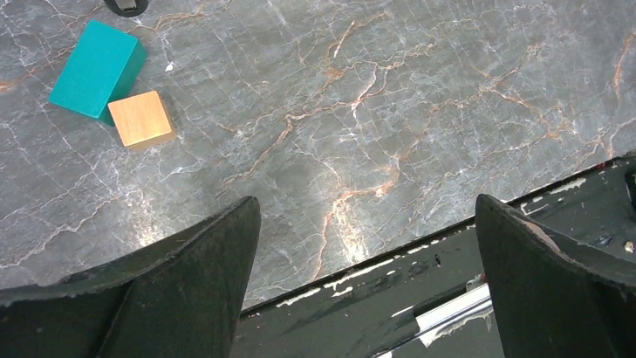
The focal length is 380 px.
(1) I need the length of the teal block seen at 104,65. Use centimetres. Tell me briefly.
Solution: Best guess, 4.9 centimeters.
